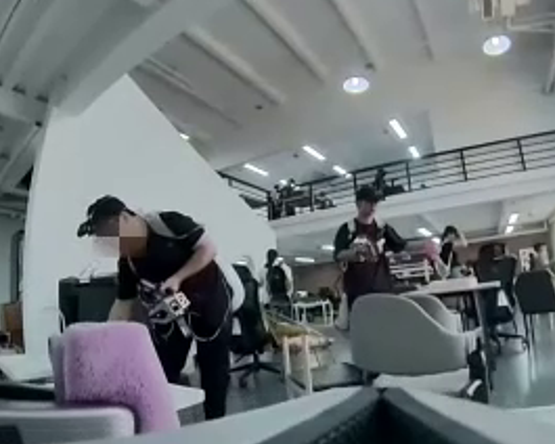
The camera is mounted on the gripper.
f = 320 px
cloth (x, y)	(114, 378)
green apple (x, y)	no green apple visible
